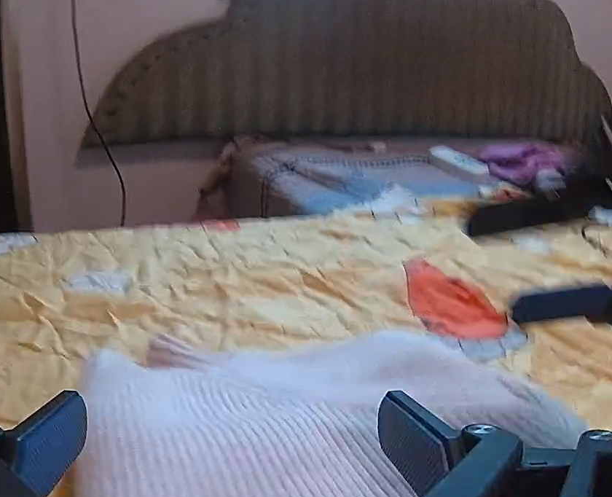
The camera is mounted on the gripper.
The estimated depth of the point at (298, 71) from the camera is 148.2 centimeters.
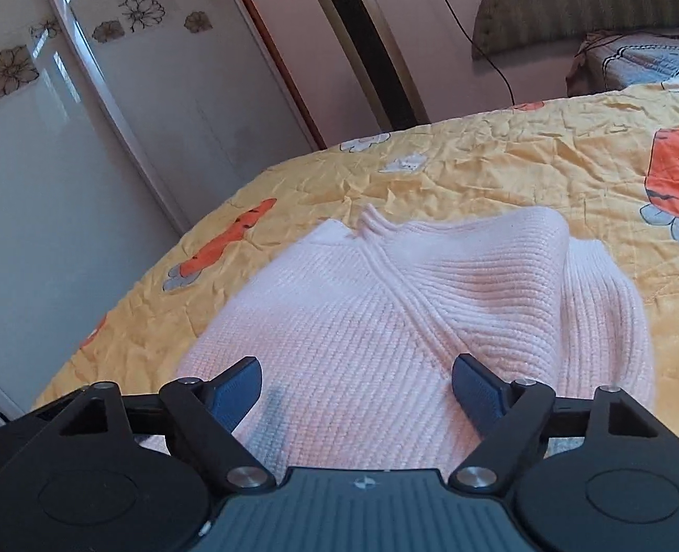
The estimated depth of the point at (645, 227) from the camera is 21.6 centimeters.
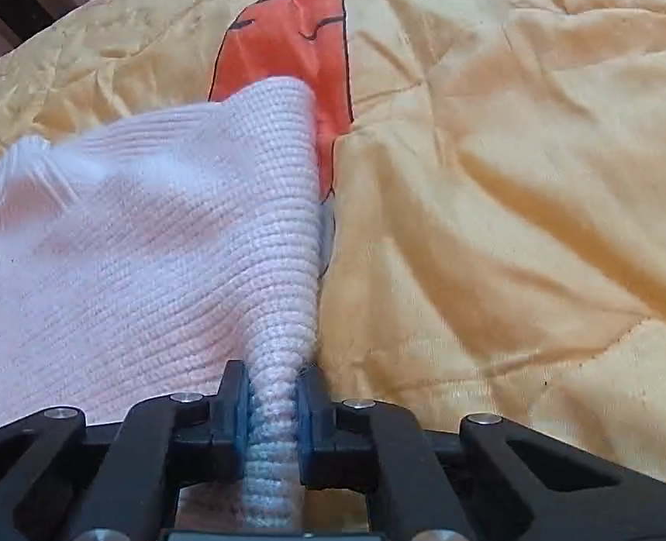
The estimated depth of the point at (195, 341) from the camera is 14.6 centimeters.
